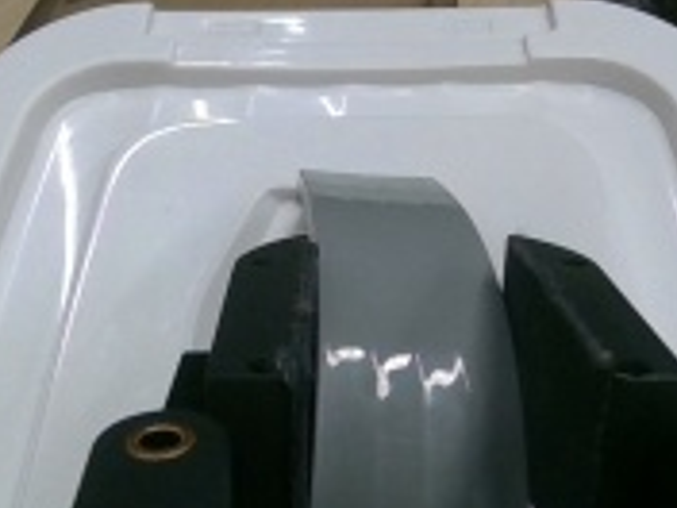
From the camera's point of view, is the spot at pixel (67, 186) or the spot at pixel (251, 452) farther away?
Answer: the spot at pixel (67, 186)
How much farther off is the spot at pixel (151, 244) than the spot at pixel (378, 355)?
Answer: 0.079 meters
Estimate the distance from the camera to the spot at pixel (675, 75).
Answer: 0.176 meters
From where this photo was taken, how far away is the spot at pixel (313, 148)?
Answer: 0.178 meters
